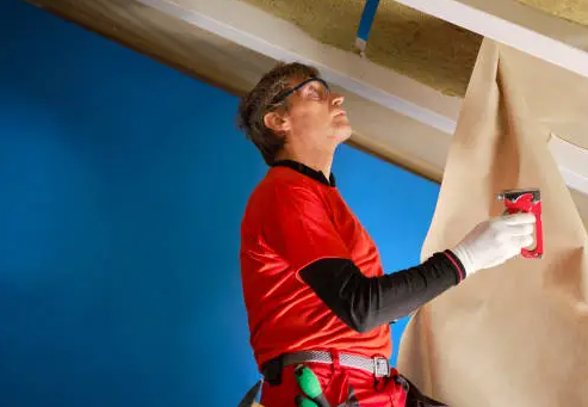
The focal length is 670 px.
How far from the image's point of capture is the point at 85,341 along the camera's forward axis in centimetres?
174

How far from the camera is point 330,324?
119 cm

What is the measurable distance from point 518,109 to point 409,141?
0.56 metres

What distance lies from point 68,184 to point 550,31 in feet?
4.23

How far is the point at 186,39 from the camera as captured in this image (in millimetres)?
1813

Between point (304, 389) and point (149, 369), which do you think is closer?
point (304, 389)

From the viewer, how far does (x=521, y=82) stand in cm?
133

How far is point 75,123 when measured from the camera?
1881mm

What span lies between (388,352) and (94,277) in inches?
34.7

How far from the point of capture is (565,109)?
1350 mm

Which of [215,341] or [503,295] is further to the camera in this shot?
[215,341]

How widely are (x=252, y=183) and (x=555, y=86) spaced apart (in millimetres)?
851

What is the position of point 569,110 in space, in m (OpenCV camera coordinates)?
(0.55, -0.18, 1.35)

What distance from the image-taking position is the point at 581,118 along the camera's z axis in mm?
1358

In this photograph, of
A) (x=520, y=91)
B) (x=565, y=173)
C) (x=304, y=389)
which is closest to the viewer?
(x=304, y=389)

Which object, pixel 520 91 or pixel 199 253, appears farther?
pixel 199 253

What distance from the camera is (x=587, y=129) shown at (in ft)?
4.51

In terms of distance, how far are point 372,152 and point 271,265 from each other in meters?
0.83

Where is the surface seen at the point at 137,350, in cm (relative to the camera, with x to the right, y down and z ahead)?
(-41, 39, 174)

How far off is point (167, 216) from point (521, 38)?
1.07 meters

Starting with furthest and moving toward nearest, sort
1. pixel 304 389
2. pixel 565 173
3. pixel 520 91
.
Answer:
pixel 565 173 → pixel 520 91 → pixel 304 389

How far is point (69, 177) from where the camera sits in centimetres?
183

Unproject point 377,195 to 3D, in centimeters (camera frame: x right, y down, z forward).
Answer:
(24, -2, 190)
